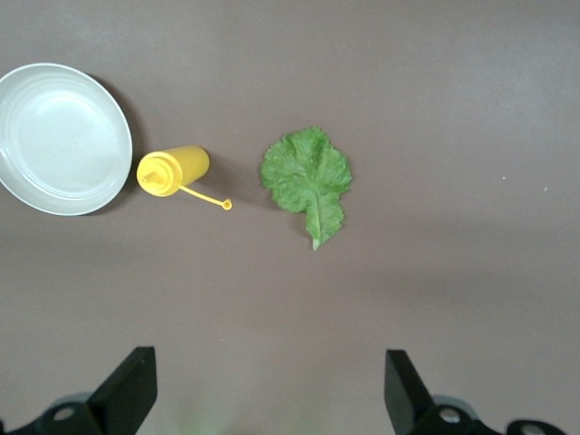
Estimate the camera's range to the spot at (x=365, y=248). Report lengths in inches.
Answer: Approximately 22.6 in.
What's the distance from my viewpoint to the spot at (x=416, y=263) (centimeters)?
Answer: Its depth is about 57.8 cm.
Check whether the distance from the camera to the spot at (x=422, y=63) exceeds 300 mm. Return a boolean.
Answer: True
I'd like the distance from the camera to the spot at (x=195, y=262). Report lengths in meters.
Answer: 0.585 m from the camera.
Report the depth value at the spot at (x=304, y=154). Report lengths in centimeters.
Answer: I'd say 52.4 cm.
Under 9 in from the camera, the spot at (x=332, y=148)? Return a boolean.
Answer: False
